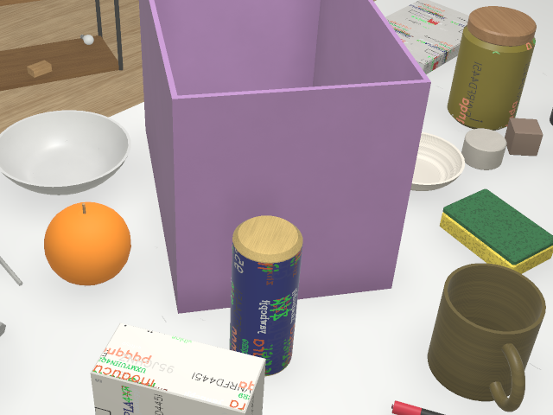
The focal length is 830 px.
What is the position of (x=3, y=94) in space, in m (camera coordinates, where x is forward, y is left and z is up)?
(2.380, 0.782, 0.322)

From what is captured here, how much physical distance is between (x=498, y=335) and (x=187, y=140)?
278mm

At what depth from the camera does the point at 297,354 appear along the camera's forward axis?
27.87 inches

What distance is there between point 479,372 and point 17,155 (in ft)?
1.73

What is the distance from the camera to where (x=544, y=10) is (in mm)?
1287

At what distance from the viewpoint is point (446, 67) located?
1.12m

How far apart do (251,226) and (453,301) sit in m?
0.20

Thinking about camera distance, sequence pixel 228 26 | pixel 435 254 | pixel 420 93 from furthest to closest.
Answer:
1. pixel 228 26
2. pixel 435 254
3. pixel 420 93

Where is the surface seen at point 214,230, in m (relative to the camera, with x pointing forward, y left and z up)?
(0.688, 0.051, -0.019)

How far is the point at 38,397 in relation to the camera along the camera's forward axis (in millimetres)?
659

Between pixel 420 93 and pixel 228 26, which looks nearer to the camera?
pixel 420 93

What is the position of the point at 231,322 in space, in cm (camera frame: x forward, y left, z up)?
(67.0, 3.7, -9.3)

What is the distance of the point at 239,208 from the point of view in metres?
0.68

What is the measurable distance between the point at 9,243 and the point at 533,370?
495 millimetres

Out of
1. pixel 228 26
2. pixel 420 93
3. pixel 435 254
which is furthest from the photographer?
pixel 228 26

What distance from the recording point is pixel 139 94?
2.42 meters

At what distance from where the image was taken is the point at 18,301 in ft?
2.43

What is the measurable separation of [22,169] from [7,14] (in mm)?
2088

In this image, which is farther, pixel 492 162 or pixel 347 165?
pixel 492 162

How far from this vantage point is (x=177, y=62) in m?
0.92

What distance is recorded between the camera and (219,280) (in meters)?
0.72

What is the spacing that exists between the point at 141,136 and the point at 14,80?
1605 mm
